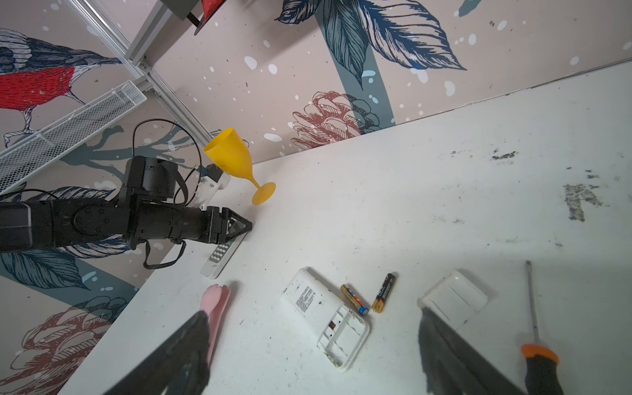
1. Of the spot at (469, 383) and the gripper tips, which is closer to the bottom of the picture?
the spot at (469, 383)
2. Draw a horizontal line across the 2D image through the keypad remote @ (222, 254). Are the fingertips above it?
no
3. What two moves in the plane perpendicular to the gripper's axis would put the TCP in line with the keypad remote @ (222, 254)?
7.5 inches to the left, then 9.1 inches down
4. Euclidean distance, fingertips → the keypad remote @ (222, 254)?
16.9 inches
